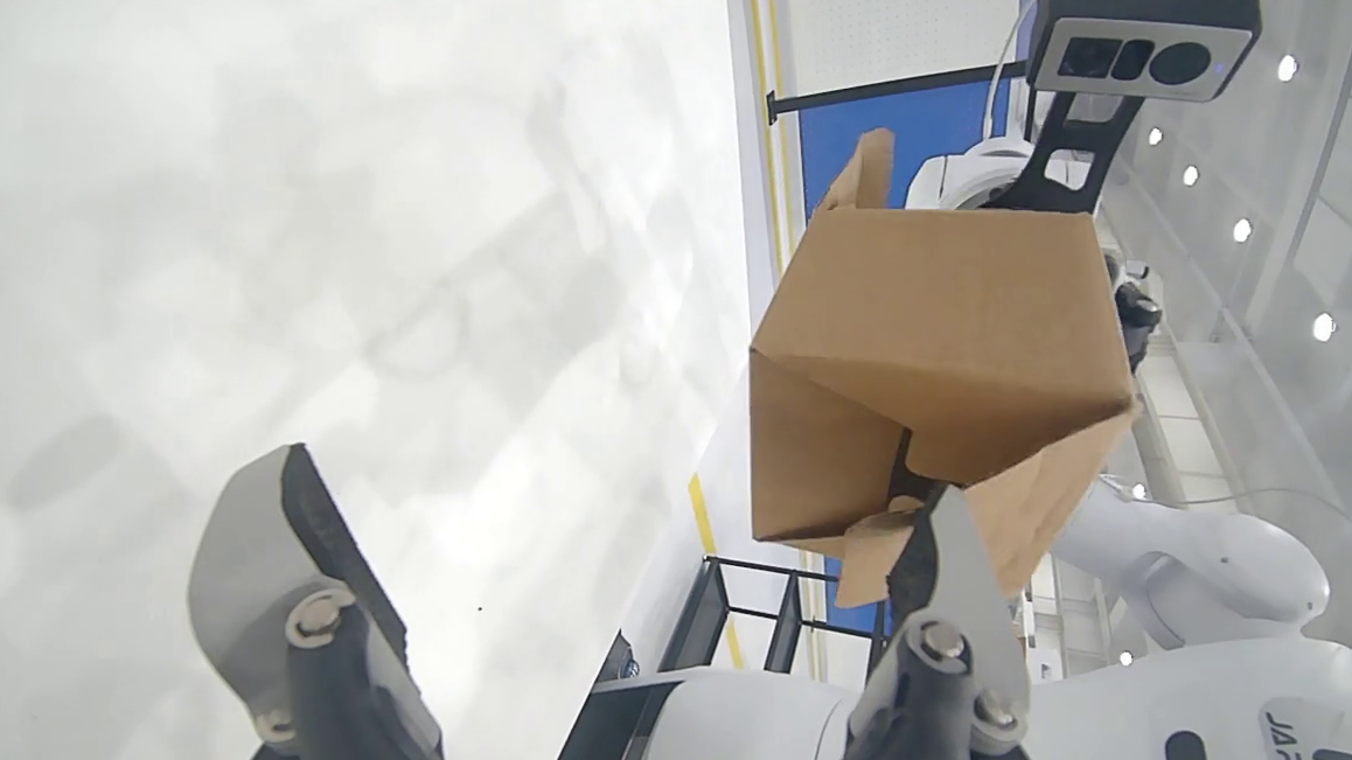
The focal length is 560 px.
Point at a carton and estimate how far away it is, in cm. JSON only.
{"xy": [960, 348], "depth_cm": 12.7}
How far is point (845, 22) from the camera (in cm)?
237.5
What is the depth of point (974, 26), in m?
2.203
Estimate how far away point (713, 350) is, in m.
0.641
